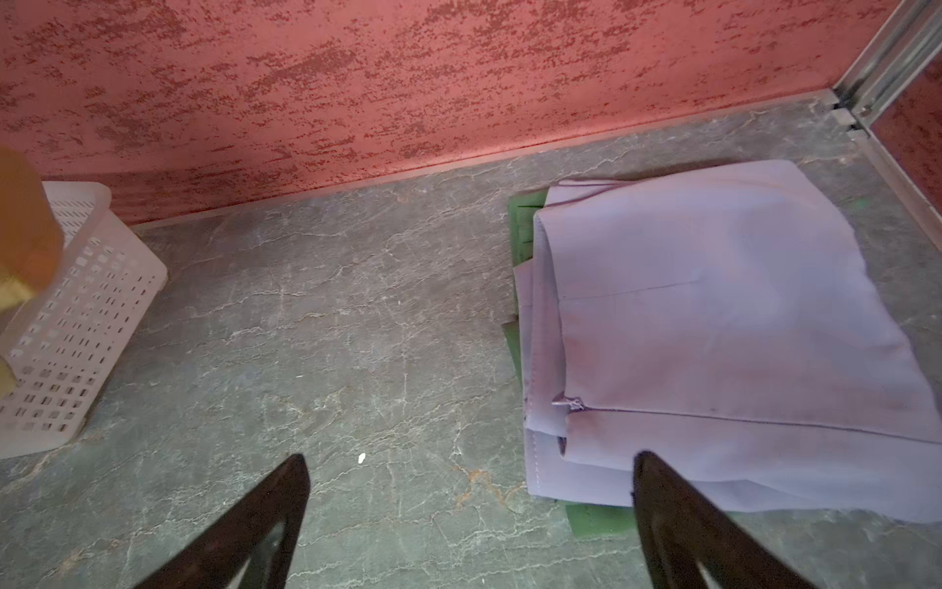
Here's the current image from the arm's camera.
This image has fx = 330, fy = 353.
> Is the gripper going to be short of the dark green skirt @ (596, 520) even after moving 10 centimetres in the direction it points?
no
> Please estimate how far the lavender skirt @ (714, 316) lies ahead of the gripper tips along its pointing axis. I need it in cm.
12 centimetres
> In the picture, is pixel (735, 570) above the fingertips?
no
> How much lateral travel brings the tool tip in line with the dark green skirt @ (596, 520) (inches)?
right: 3 inches
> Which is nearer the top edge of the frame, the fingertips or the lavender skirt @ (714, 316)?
the lavender skirt @ (714, 316)
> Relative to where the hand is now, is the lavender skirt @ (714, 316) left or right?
right
